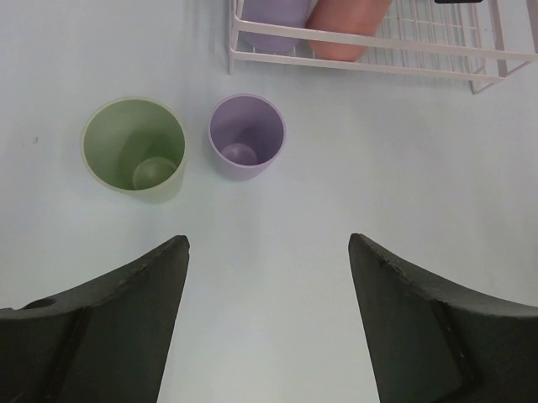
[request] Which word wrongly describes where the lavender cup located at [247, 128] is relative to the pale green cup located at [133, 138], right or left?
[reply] left
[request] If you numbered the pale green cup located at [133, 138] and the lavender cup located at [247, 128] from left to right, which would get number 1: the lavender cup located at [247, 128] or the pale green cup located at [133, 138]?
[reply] the pale green cup
